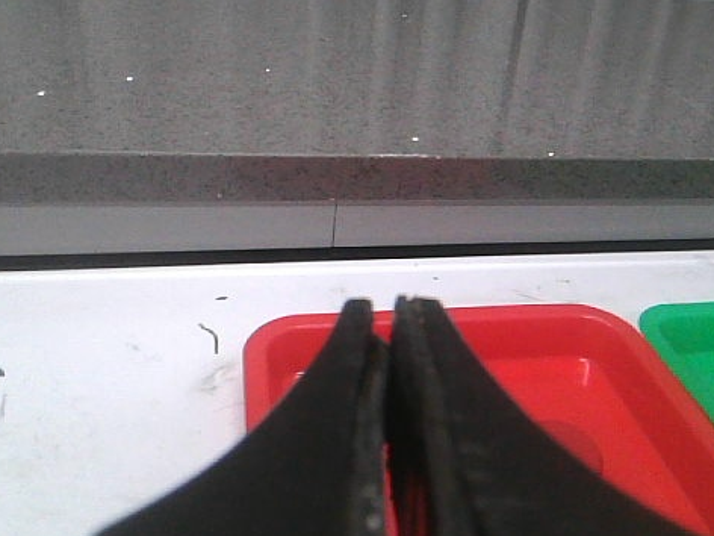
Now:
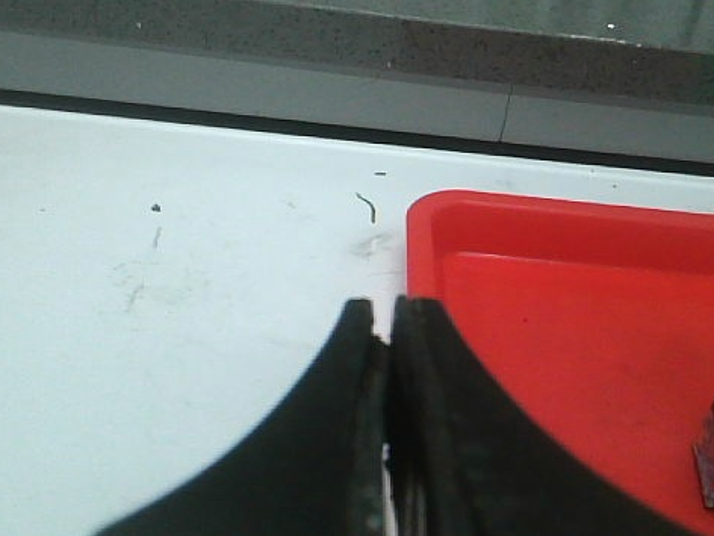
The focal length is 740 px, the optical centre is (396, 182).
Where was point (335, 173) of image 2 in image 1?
[177, 305]
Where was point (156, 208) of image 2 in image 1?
[0, 372]
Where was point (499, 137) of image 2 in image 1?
[331, 242]
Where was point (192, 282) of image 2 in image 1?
[41, 450]
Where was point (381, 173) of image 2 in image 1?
[222, 297]
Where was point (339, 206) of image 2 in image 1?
[183, 341]
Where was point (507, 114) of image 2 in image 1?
[335, 222]
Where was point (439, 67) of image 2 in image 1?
[266, 192]
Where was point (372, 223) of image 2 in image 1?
[216, 354]
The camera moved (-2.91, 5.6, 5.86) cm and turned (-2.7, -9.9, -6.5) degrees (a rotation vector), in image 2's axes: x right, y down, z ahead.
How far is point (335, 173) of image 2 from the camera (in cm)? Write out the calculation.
In image 1: (177, 305)
Lens distortion: small
Without the rotation = (177, 305) rotated by (2.7, 9.9, 6.5) degrees = (301, 248)
Shift in y = 248 - 173 = 75 px
Pixels from centre = 248 - 182 = 66 px
Depth = (focal length · move down - pixels from centre · move ahead) / shift = (740 · 5.6 - 66 · 5.86) / 75 = (4144 - 386.76) / 75 = 3757.24 / 75 = 50.1 cm
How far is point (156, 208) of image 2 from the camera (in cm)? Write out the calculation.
In image 1: (0, 372)
Lens distortion: small
Without the rotation = (0, 372) rotated by (2.7, 9.9, 6.5) degrees = (139, 288)
Shift in y = 288 - 208 = 80 px
Pixels from centre = 288 - 182 = 106 px
Depth = (focal length · move down - pixels from centre · move ahead) / shift = (740 · 5.6 - 106 · 5.86) / 80 = (4144 - 621.16) / 80 = 3522.84 / 80 = 44.0 cm
